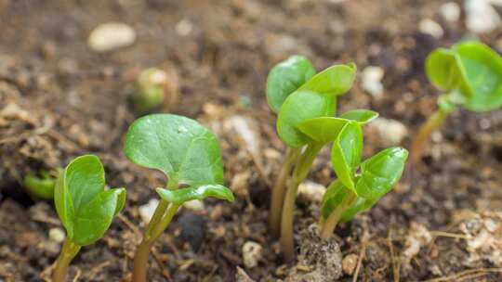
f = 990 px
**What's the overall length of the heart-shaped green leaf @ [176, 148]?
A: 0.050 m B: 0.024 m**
B

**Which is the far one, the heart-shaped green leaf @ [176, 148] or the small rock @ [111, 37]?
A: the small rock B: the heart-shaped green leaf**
A

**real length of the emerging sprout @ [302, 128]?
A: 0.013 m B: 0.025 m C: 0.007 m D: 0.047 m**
D

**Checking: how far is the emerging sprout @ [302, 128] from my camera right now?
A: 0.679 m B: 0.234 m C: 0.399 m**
B

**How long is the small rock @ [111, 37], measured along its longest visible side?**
0.017 m

